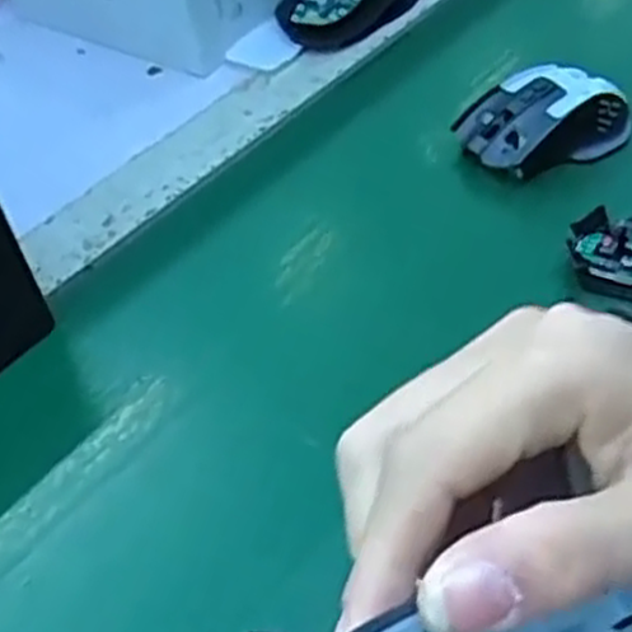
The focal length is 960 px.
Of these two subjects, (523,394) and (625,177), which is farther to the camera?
(625,177)

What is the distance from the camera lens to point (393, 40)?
69.3cm

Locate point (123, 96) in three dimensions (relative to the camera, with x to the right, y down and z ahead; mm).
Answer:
(-134, -154, 703)

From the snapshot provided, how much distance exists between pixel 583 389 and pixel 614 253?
33.4cm

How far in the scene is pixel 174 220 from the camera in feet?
1.863

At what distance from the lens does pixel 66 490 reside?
1.457 feet

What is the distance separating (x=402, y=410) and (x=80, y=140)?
21.17 inches

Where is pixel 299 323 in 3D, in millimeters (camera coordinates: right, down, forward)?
(-9, 5, 565)

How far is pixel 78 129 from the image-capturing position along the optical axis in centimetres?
69.2

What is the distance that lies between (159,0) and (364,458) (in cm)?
54.9

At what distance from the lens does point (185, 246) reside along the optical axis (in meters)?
0.565

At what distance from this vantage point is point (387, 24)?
69.4 centimetres

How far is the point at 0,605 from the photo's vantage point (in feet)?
1.341

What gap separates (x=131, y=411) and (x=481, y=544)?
1.096ft

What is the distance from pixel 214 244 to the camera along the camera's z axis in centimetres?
56.8

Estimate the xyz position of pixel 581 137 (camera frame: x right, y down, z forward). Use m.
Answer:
(0.157, -0.105, 0.563)

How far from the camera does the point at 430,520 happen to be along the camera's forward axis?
17.5 cm

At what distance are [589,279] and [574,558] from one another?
35.3cm

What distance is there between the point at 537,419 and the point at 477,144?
0.410 meters

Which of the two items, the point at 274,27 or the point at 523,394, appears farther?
the point at 274,27

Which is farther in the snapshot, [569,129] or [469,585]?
[569,129]

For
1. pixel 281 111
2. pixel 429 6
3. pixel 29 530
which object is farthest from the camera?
pixel 429 6

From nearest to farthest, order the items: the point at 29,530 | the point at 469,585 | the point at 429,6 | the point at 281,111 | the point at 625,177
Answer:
the point at 469,585 → the point at 29,530 → the point at 625,177 → the point at 281,111 → the point at 429,6
